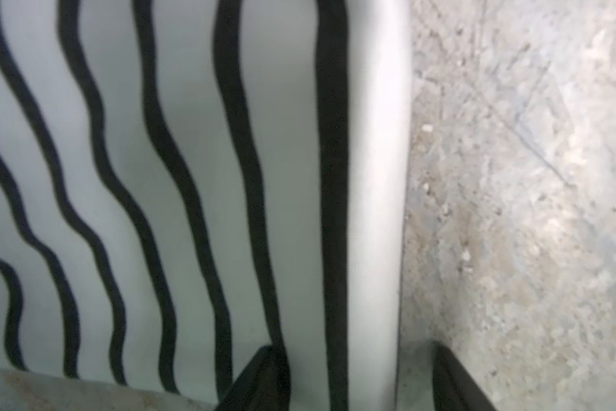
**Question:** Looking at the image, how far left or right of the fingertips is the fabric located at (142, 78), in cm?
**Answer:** left: 5 cm

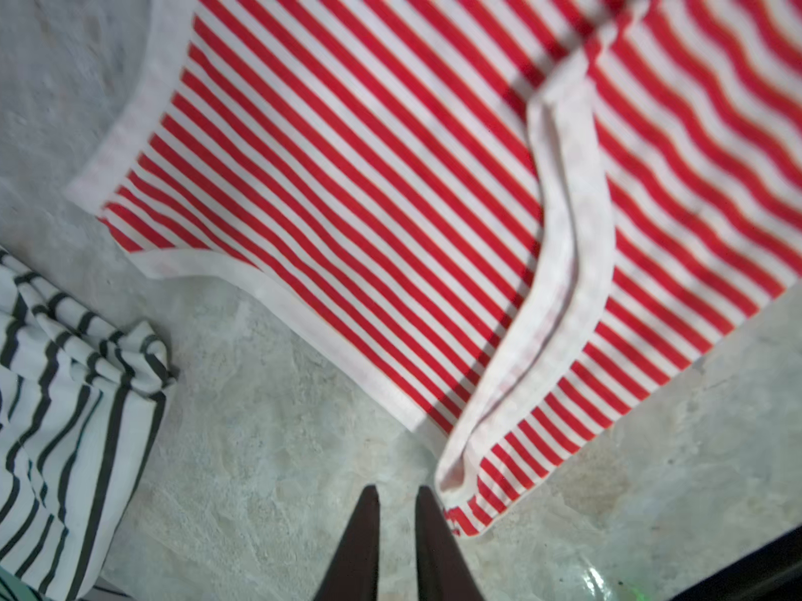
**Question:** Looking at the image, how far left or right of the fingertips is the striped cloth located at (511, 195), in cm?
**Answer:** right: 4 cm

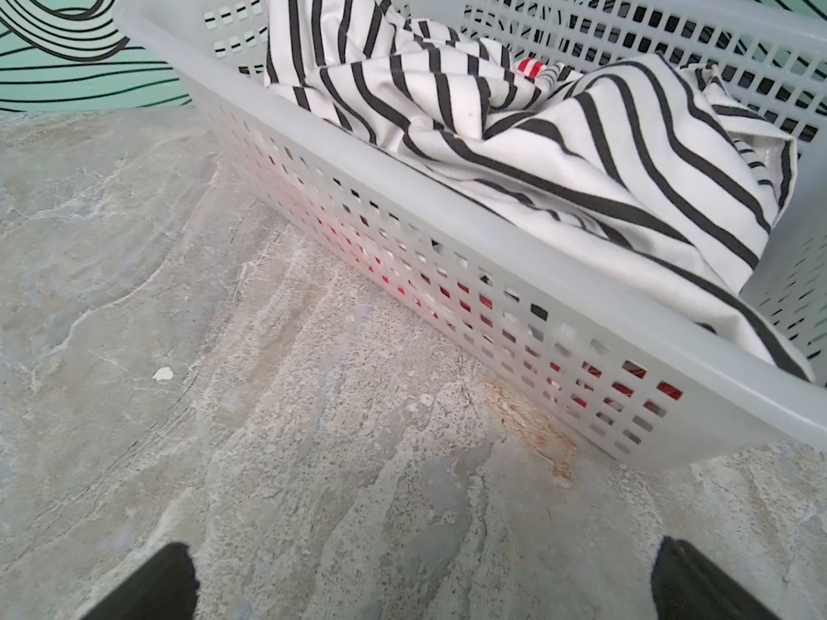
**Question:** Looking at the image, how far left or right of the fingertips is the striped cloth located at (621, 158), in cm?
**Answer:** right: 9 cm

